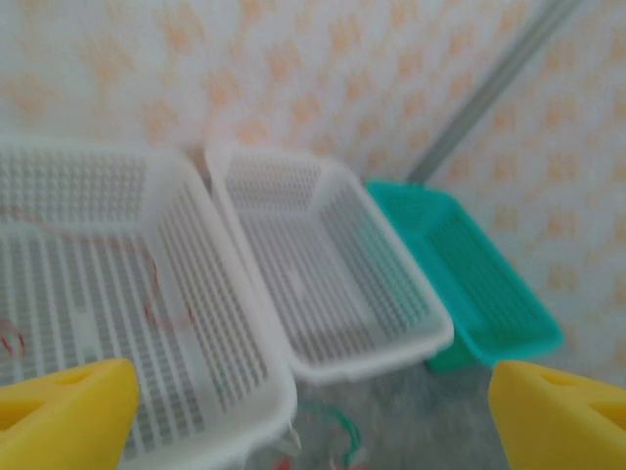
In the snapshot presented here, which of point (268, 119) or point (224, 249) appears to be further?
point (268, 119)

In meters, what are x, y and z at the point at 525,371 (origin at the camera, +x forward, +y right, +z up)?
(0.082, 0.047, -0.029)

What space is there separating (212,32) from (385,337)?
1.518ft

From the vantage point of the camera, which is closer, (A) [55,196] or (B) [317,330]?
(A) [55,196]

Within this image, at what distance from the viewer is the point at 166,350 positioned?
402mm

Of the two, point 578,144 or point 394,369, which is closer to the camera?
point 394,369

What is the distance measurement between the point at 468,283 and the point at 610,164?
299 mm

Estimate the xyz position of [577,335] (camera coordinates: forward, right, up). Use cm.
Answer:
(62.3, 44.1, -16.3)

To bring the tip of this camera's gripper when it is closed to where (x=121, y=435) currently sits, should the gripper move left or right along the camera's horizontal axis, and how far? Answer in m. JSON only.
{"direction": "left", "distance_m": 0.044}

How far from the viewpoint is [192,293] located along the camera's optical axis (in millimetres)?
430

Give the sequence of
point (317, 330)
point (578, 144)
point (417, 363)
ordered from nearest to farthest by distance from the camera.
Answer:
point (317, 330) → point (417, 363) → point (578, 144)

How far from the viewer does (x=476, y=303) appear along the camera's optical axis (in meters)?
0.73

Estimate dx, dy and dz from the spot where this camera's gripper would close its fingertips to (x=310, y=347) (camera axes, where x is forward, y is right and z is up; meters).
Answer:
(0.400, 0.002, -0.108)

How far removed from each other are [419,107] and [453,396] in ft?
1.64

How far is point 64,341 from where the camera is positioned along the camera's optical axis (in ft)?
1.19

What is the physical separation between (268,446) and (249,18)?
0.49 metres

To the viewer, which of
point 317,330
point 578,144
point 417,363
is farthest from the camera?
point 578,144

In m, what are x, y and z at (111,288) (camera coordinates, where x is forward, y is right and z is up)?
(0.420, -0.215, -0.057)

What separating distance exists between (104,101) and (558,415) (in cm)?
54.4

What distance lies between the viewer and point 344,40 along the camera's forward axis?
0.55 meters

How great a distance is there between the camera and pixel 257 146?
57.2cm

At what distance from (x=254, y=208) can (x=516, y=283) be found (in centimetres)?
47.8

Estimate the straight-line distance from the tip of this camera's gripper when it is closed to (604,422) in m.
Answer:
0.06

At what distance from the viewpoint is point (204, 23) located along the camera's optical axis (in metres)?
0.46

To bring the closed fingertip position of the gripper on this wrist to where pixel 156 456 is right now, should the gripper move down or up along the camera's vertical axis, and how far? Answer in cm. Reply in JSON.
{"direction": "down", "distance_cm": 16.3}

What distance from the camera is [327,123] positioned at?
2.152 feet

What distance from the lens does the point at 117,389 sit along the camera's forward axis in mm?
86
